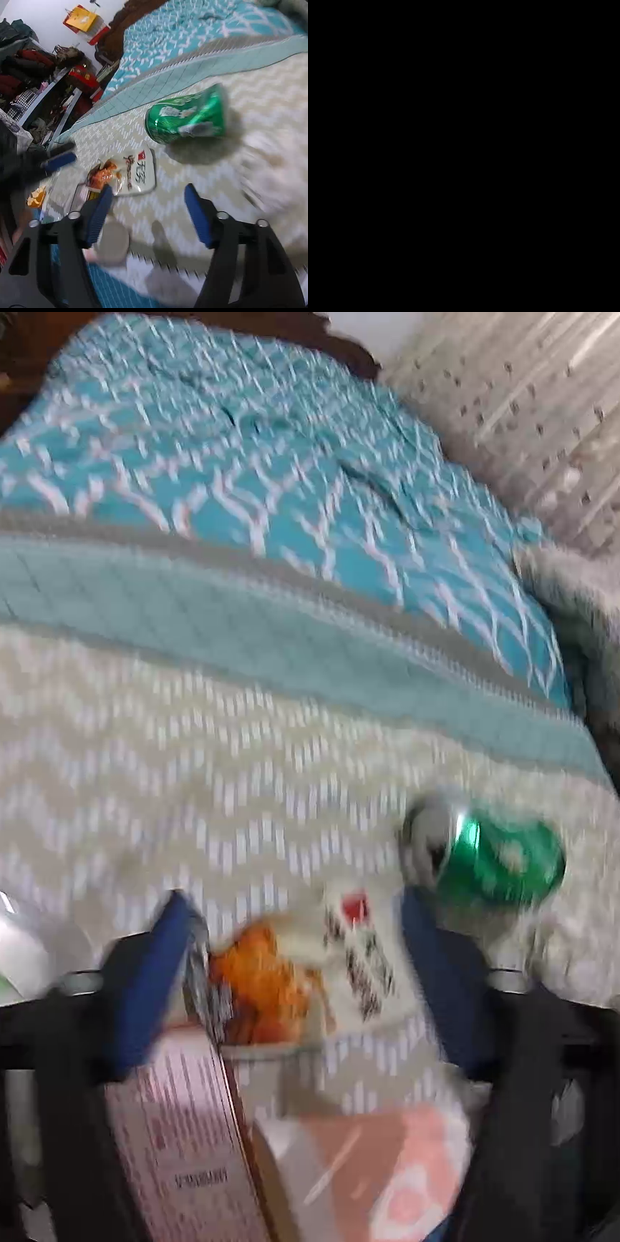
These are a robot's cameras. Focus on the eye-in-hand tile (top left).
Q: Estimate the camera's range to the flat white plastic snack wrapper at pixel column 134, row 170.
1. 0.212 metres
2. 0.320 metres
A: 1.
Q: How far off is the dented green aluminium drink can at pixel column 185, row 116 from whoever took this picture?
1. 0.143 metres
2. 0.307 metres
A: 1.
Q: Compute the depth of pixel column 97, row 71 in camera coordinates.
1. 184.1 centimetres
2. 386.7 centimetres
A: 1.
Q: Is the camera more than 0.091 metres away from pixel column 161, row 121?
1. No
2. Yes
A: 2.
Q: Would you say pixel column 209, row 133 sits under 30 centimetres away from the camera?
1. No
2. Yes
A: 2.
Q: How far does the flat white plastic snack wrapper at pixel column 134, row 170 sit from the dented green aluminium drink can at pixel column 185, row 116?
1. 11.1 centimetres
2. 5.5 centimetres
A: 1.
